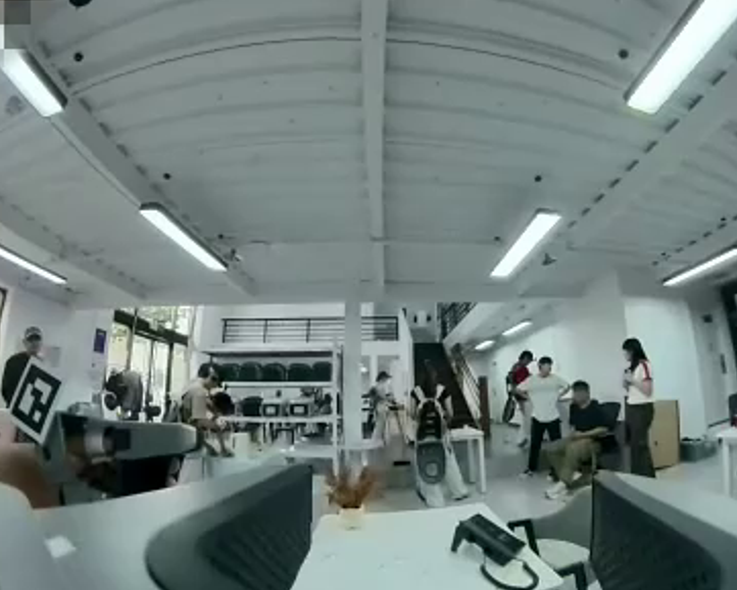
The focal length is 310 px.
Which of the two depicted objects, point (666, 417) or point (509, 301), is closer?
point (666, 417)

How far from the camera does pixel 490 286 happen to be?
14.674ft

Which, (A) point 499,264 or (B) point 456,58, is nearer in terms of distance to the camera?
(B) point 456,58

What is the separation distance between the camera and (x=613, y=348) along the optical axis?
3421 mm

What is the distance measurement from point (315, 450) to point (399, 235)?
2.767m

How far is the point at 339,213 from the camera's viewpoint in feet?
9.669

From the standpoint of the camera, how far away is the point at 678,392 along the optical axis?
9.228 ft

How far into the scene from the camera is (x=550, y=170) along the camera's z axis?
82.46 inches

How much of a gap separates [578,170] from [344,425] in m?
3.943

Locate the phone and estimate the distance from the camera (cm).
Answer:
(497, 546), 64.9 cm

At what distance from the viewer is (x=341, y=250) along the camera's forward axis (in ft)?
12.049

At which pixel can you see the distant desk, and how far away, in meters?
(384,584), 0.622 meters

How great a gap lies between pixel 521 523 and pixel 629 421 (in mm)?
2198

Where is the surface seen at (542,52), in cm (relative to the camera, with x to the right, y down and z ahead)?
(83.8, -133.5, 125.6)

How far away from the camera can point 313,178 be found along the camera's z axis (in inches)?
97.76

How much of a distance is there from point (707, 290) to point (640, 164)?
3.850m

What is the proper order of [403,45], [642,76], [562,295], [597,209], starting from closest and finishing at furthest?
[642,76] → [403,45] → [597,209] → [562,295]

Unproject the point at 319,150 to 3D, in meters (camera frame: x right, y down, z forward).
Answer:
(-0.375, -1.036, 2.181)

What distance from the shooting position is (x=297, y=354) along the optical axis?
4.082 m
